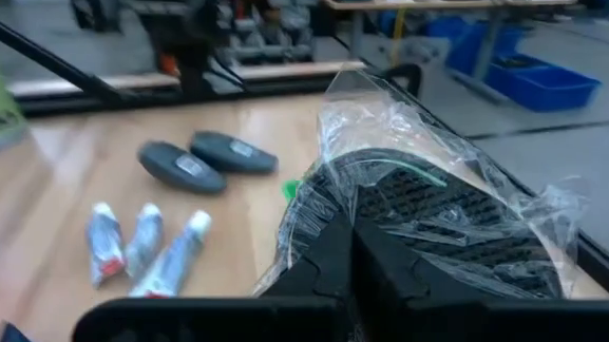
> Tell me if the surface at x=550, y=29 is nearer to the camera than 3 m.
nope
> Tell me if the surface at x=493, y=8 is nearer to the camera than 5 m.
yep
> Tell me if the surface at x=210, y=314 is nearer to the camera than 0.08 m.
yep
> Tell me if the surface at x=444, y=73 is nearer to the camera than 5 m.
yep
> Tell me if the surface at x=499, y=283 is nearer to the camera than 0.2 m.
yep
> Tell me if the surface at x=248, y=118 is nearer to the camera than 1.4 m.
yep
